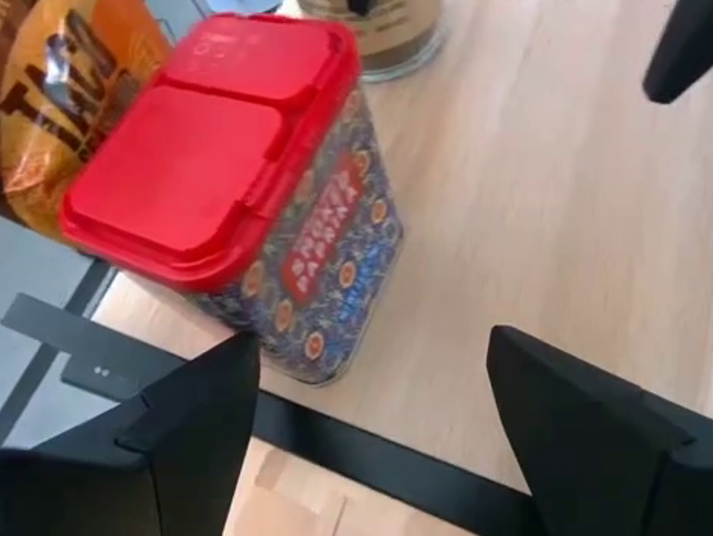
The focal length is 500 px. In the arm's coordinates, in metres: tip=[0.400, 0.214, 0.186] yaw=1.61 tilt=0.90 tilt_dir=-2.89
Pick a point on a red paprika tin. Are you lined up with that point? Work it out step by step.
Red paprika tin: at (228, 199)
Where the gripper would land if it went straight down: (406, 398)
Offset right in the image ≈ -0.018 m
Offset up in the image ≈ 0.015 m
Image right, in the arm's axes = (cos(yaw), sin(yaw)) = (cos(1.61), sin(1.61)) = (-0.039, 0.999)
Image up, in the arm's axes = (-sin(yaw), cos(yaw)) = (-0.999, -0.039)
Move = offset right × image right + offset up × image up = -0.018 × (-0.039, 0.999) + 0.015 × (-0.999, -0.039) = (-0.014, -0.019) m
New position = tip + move = (0.400, 0.214) + (-0.014, -0.019) = (0.386, 0.195) m
Distance to move = √((-0.014)² + (-0.019)²) = 0.024 m
Lined up (within 0.02 m)? 0.024 ≥ 0.02, so no
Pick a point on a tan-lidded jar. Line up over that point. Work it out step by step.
Tan-lidded jar: at (398, 31)
Where the gripper would land if it went straight down: (406, 398)
Offset right in the image ≈ 0.010 m
Offset up in the image ≈ 0.127 m
Image right, in the arm's axes = (cos(yaw), sin(yaw)) = (cos(1.61), sin(1.61)) = (-0.039, 0.999)
Image up, in the arm's axes = (-sin(yaw), cos(yaw)) = (-0.999, -0.039)
Move = offset right × image right + offset up × image up = 0.010 × (-0.039, 0.999) + 0.127 × (-0.999, -0.039) = (-0.127, 0.005) m
New position = tip + move = (0.400, 0.214) + (-0.127, 0.005) = (0.273, 0.219) m
Distance to move = √((-0.127)² + 0.005²) = 0.127 m
Lined up to begin with (within 0.02 m)? 0.127 ≥ 0.02, so no
